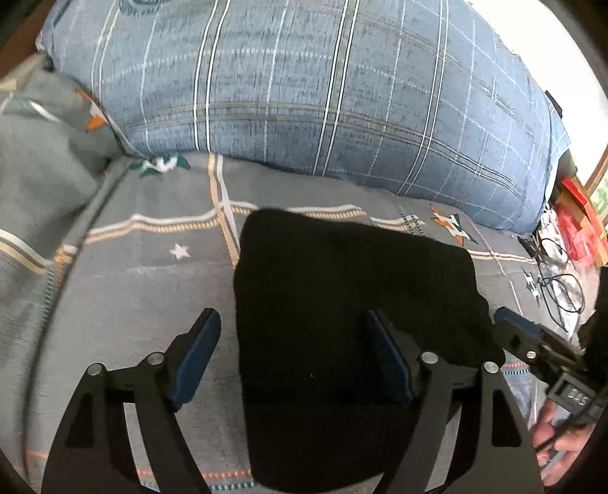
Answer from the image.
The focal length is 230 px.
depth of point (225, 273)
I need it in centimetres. It's 17.2cm away.
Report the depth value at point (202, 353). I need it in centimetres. It's about 9.1cm away.
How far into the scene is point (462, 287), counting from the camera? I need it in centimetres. The camera is 14.7cm from point (462, 287).
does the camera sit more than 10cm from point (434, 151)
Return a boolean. True
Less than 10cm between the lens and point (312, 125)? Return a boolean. False
